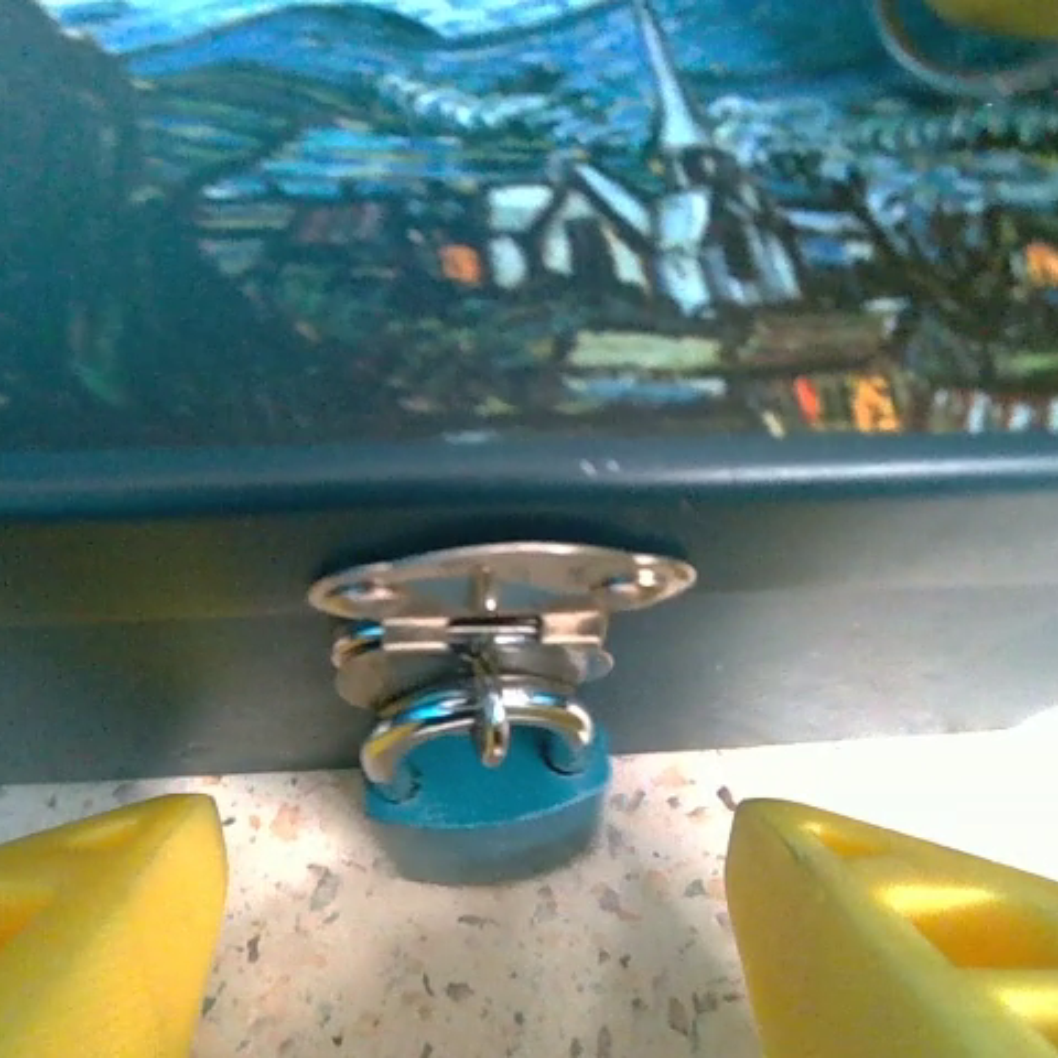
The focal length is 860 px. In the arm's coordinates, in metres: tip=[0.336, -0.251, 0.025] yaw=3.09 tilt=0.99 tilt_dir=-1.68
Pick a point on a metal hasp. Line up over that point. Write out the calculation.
Metal hasp: pixel (501, 591)
Going straight down, the gripper lands at: (474, 842)
Error right in the picture ≈ -0.002 m
Error up in the picture ≈ 0.010 m
Picture right, in the arm's axes = (cos(yaw), sin(yaw)) = (cos(3.09), sin(3.09)) = (-0.999, 0.052)
Picture up, in the arm's axes = (-sin(yaw), cos(yaw)) = (-0.052, -0.999)
Move = error right × picture right + error up × picture up = -0.002 × (-0.999, 0.052) + 0.010 × (-0.052, -0.999) = (0.001, -0.010) m
New position = tip + move = (0.336, -0.251) + (0.001, -0.010) = (0.337, -0.261) m
Length of the move = √(0.001² + (-0.010)²) = 0.010 m
Lined up already (within 0.02 m)? 0.010 < 0.02, so yes
